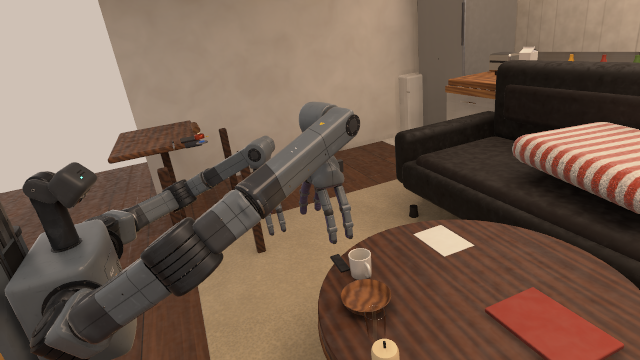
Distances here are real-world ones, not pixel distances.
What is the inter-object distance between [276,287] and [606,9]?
169.20 inches

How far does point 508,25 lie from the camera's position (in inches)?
156.84

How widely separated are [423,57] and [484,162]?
8.064 ft

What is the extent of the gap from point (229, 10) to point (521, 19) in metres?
3.61

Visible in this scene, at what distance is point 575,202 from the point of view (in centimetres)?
180.6

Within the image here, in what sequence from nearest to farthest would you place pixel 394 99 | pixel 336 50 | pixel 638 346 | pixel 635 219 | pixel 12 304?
pixel 12 304, pixel 638 346, pixel 635 219, pixel 336 50, pixel 394 99

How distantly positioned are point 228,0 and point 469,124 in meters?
2.58

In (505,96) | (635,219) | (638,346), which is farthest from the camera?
(505,96)

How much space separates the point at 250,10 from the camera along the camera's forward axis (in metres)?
3.81

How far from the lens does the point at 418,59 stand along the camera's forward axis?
471.3cm

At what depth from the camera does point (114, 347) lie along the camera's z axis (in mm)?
930

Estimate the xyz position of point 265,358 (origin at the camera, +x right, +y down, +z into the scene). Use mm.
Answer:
(-256, 838, 1764)

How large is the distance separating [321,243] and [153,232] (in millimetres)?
1513

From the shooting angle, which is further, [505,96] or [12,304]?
[505,96]

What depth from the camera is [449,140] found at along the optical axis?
9.389 feet

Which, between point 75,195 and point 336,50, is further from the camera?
point 336,50

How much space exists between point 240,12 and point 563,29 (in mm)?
3624

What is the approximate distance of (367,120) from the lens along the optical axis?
4698 millimetres

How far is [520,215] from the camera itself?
1.89 m

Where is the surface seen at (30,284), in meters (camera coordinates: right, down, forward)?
(-0.620, 0.224, 0.805)

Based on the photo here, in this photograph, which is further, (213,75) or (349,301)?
(213,75)

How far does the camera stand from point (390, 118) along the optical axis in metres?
4.82

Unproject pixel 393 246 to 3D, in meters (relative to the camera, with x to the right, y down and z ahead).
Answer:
(0.331, 0.299, 1.691)
